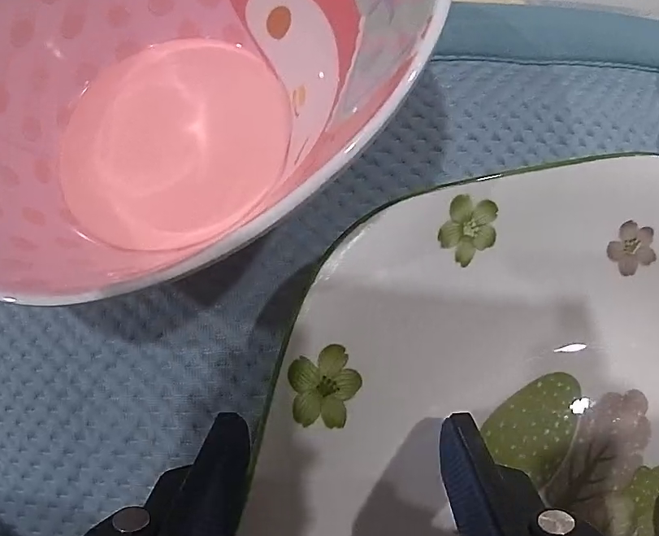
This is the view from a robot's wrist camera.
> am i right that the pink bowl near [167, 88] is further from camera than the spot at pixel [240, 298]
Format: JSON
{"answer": true}
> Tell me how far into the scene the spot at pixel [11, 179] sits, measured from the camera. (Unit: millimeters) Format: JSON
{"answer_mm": 122}
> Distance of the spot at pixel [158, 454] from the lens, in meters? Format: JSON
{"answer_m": 0.110}
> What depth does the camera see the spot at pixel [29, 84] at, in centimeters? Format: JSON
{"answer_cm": 12.9}
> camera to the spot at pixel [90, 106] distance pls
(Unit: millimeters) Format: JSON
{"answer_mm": 141}
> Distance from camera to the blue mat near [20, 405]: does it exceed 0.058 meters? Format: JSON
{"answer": true}
